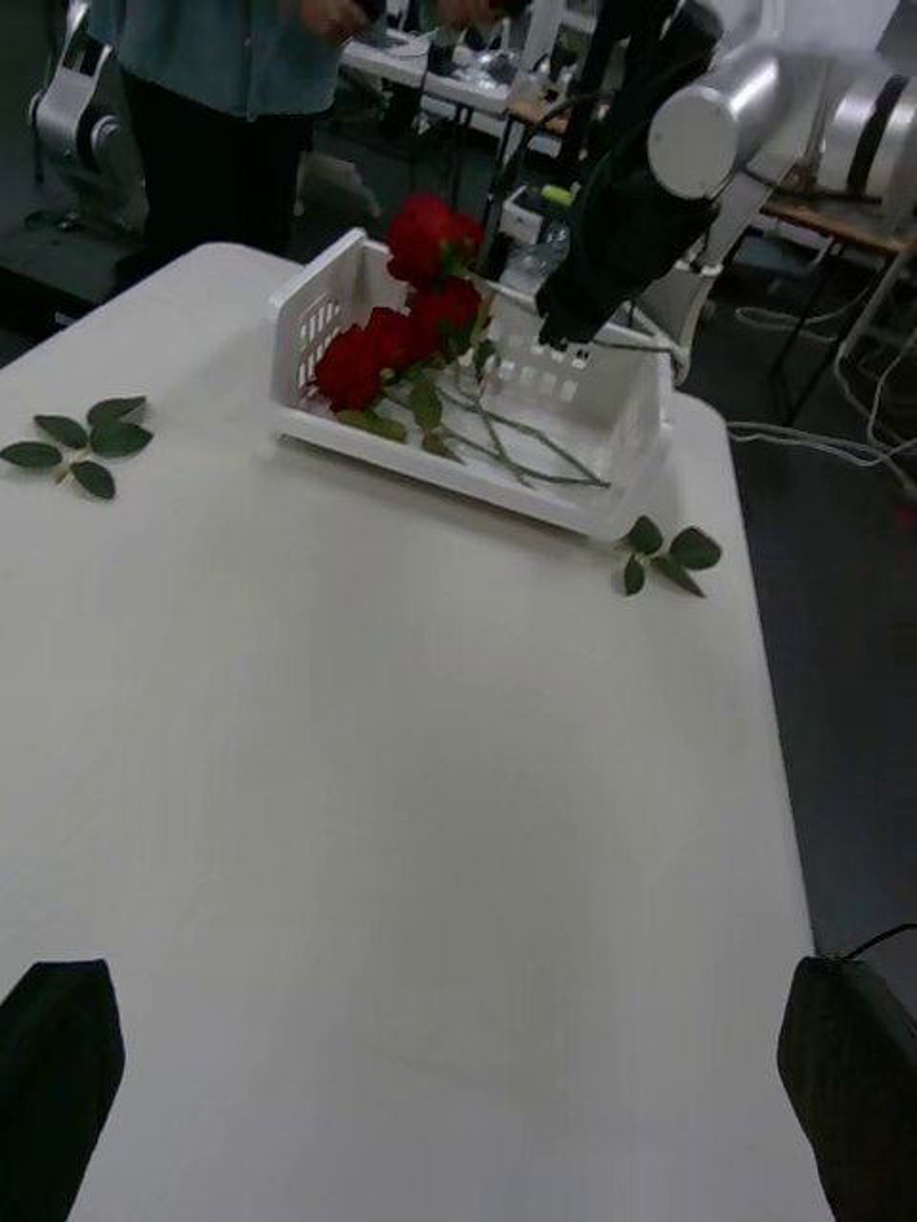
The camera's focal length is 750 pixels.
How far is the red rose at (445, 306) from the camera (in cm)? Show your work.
Real span ~ 7.1 cm
Edge pixels: (437, 348), (451, 278)
Span in pixels = sqrt((451 - 437)**2 + (348 - 278)**2) = 71 px
Distance = focal length * real span / span in pixels = 750 * 7.1 / 71 = 75.0 cm
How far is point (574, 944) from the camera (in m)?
0.419
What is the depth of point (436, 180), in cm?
353.5
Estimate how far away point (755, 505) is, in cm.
234.9
